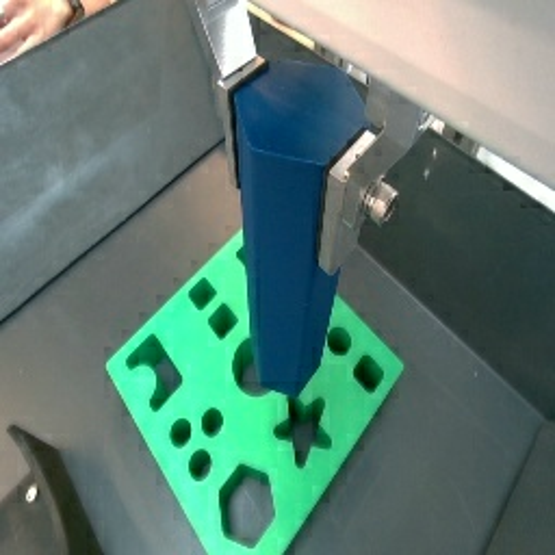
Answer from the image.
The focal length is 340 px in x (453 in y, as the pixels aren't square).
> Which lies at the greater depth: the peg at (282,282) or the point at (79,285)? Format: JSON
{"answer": "point at (79,285)"}
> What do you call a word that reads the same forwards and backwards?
A word that reads the same in both directions is called a palindrome.
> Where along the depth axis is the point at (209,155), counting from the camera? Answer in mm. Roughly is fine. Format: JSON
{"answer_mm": 561}
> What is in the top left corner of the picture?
It is part of a person's hand, with something dark around the wrist.
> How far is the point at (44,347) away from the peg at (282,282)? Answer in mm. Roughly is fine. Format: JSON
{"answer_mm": 405}
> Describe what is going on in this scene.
A gripper is holding a long piece with flat sides above a board that has cutouts of different shapes, including a star and a hexagon. The board lies on a dark surface with dark walls around it. Part of a person's hand can be seen beyond one wall.
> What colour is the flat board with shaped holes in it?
The board is bright green.
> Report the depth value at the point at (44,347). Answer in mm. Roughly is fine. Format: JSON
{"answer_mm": 423}
